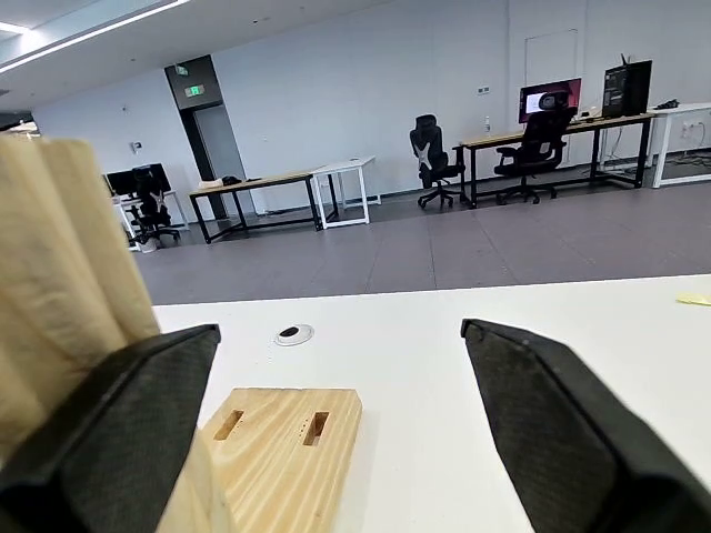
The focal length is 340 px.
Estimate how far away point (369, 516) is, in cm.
21.6
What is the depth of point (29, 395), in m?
0.06
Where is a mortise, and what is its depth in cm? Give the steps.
Position in the image: (312, 439)
Opposite edges: (310, 445), (322, 412)
Apparent span = √((322 - 310)² + (445 - 412)²) = 35 px
Real span ≈ 2.9 cm
Distance = focal length × real span / apparent span = 340 × 2.9 / 35 = 28.2 cm
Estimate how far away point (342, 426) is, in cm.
26.3
